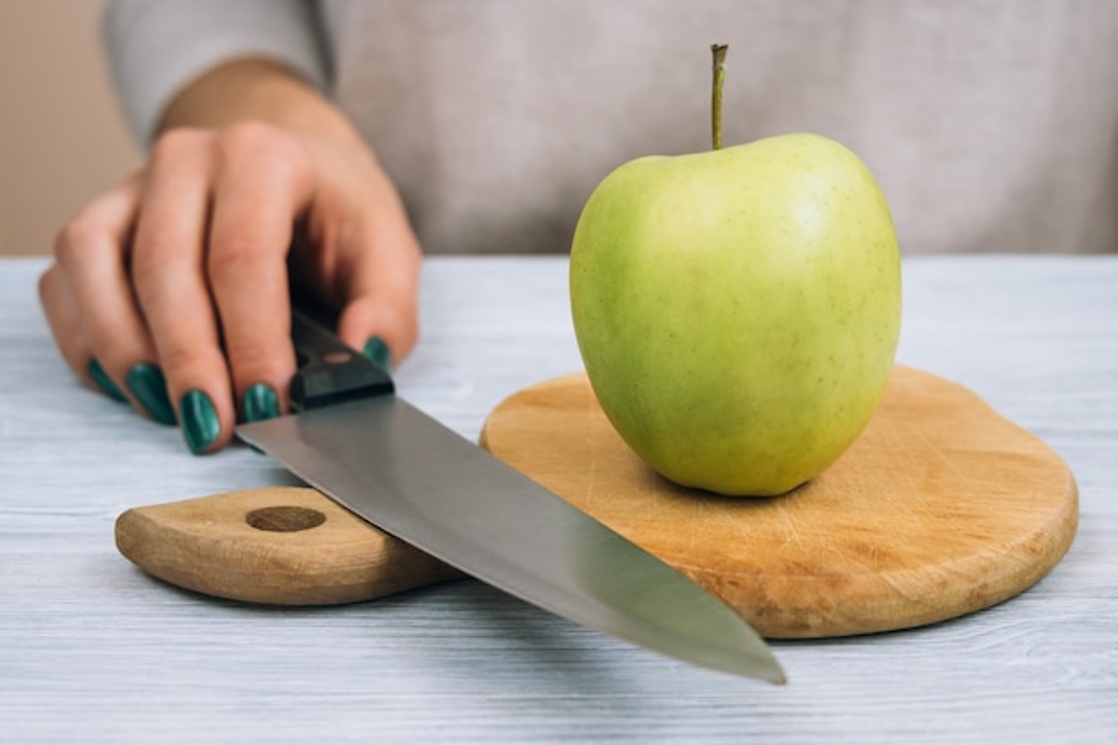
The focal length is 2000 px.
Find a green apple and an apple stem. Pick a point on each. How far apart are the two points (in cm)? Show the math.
Green apple: at (738, 309), depth ≈ 43.6 cm
Apple stem: at (717, 93), depth ≈ 46.7 cm
Gap across the image ≈ 5.1 cm
Depth gap = 46.7 - 43.6 = 3.1 cm
Straight-line distance = sqrt(gap across the image^2 + depth gap^2) = sqrt(5.1^2 + 3.1^2) = 6.0 cm
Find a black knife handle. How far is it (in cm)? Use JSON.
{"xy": [331, 367], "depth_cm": 52.3}
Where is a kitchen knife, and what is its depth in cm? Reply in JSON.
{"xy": [484, 510], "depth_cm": 43.2}
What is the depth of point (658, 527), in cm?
43.9
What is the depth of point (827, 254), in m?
0.438
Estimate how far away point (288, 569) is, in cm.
41.6
